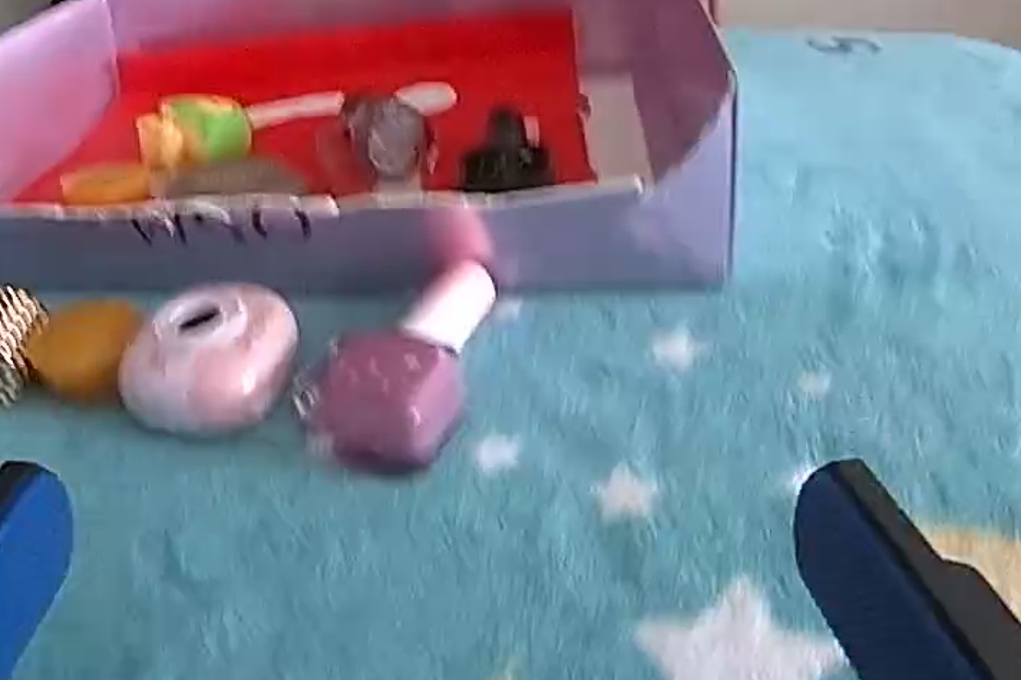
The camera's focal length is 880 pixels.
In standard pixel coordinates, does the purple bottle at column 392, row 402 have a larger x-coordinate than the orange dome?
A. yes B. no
A. yes

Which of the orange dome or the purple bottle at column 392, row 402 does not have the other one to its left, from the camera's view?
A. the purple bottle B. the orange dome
B. the orange dome

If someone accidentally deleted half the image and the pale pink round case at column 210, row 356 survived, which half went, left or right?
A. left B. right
B. right

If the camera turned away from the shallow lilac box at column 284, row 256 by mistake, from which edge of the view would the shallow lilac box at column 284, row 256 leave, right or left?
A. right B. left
B. left

